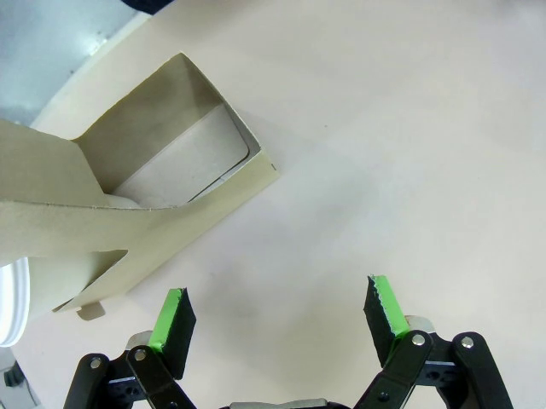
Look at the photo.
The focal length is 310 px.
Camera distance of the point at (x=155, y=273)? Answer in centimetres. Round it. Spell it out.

twenty-six centimetres

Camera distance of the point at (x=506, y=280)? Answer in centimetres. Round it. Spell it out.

twenty-one centimetres

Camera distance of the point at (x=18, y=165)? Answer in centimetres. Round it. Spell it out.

ten centimetres

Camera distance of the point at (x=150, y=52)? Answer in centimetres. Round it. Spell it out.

twenty-eight centimetres

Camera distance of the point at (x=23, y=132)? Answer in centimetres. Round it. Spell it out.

twelve centimetres

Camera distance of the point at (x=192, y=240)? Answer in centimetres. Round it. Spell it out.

twenty-five centimetres

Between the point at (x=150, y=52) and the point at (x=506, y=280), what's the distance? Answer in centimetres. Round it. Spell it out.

forty-one centimetres

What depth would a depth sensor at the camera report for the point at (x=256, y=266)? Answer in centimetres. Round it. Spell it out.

twenty-five centimetres

